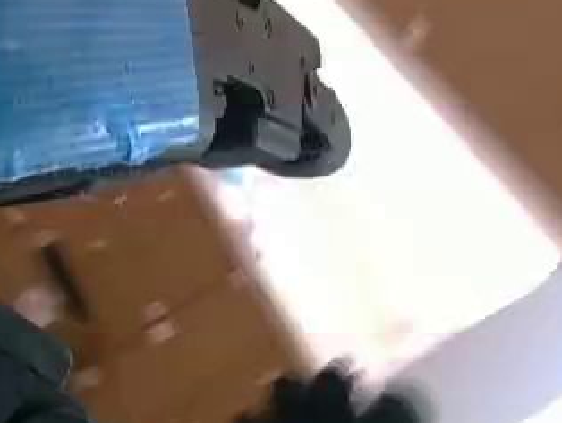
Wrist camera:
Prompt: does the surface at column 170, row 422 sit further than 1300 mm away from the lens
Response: Yes

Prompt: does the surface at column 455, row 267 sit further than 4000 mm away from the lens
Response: No

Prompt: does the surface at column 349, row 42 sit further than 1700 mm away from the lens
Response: Yes

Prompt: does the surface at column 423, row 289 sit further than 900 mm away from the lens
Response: Yes

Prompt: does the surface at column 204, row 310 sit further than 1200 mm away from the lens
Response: Yes

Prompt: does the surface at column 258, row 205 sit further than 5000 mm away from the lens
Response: No

